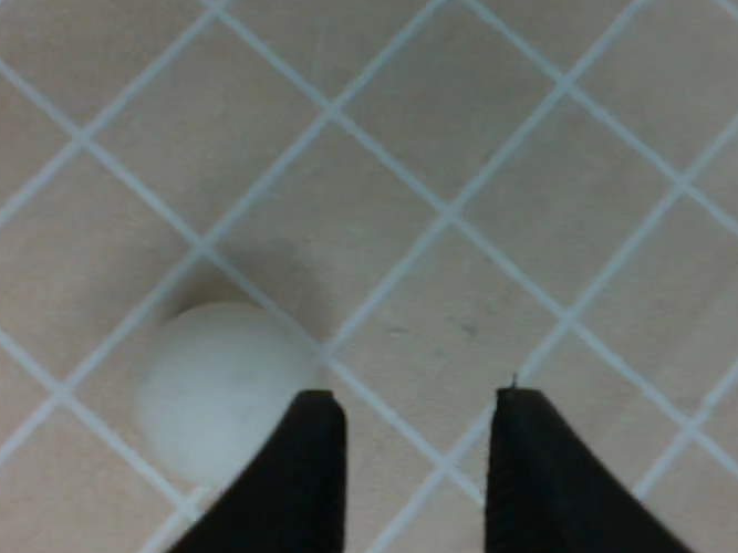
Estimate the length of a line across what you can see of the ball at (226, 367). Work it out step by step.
Actual size ≈ 3.9 cm
Opposite edges: (147, 454), (274, 315)
Apparent size = √((274 − 147)² + (454 − 315)²) = 188 px
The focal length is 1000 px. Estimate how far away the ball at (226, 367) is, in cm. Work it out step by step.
Distance from the camera = focal length × actual size ÷ apparent size = 1000 × 3.9 ÷ 188 = 20.7 cm
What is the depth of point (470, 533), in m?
0.237
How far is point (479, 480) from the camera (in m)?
0.240
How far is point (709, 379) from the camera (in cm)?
24.9
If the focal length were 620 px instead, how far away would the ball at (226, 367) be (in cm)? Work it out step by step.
Distance from the camera = focal length × actual size ÷ apparent size = 620 × 3.9 ÷ 188 = 12.9 cm
